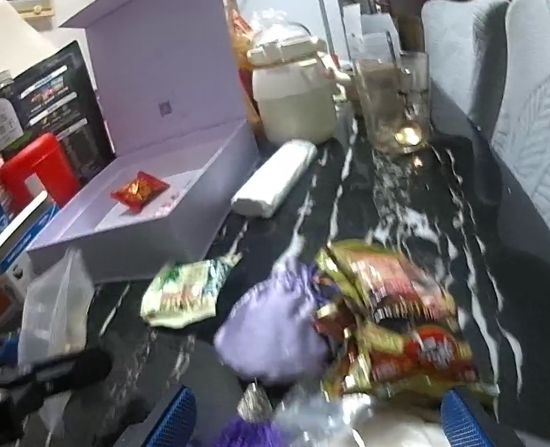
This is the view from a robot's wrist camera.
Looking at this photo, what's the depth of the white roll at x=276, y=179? Approximately 34.2 cm.
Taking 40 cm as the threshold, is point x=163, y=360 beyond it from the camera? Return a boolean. False
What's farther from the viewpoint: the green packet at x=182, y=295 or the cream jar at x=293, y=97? The cream jar.
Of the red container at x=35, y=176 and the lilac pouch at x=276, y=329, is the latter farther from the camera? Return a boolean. False
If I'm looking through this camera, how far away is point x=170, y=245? Approximately 26.9 cm.
